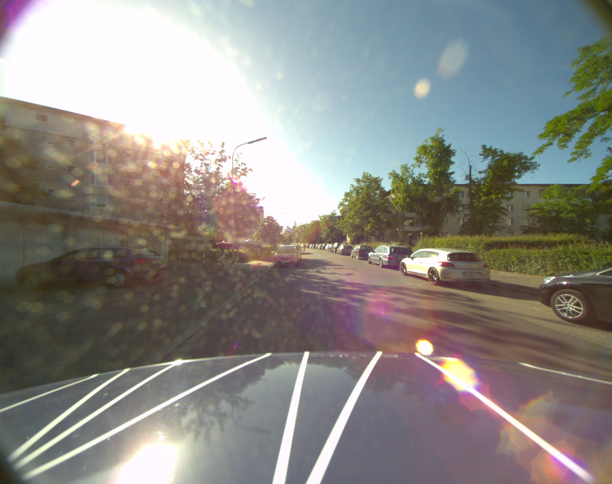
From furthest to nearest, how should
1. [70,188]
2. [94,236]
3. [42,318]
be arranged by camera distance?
1. [70,188]
2. [94,236]
3. [42,318]

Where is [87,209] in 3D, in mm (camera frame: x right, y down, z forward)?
(-25727, -4051, 25222)

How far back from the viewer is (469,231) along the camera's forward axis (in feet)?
105

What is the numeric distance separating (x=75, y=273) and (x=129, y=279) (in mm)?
1627

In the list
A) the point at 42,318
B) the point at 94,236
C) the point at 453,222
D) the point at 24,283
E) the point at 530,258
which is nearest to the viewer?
the point at 42,318

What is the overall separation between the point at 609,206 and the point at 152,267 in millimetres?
35748

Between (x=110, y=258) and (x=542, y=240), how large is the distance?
19.9m

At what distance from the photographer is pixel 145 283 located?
856 centimetres

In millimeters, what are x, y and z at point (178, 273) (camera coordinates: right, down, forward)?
(-7089, 1584, 11833)

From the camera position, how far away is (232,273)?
11.8 m

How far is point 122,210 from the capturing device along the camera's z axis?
27031mm

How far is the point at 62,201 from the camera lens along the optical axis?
2420cm

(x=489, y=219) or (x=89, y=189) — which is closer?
(x=89, y=189)

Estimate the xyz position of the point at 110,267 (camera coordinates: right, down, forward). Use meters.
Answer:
(-6.45, 0.75, 7.05)

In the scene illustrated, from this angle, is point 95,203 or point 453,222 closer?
point 95,203

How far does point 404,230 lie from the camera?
140 ft

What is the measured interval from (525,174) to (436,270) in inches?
1172

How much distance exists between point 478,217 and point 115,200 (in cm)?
4715

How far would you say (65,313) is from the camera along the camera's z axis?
5037mm

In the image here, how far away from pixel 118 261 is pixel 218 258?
986 cm

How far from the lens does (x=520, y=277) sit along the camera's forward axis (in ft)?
31.3

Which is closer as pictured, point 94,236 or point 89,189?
point 94,236

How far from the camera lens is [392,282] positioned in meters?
9.12
